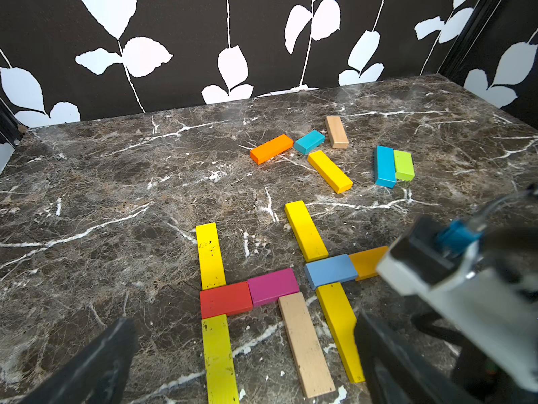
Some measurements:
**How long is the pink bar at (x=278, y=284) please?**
About 0.059 meters

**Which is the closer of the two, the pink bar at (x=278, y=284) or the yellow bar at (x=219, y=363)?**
The yellow bar

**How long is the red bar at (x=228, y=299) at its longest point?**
About 0.059 meters

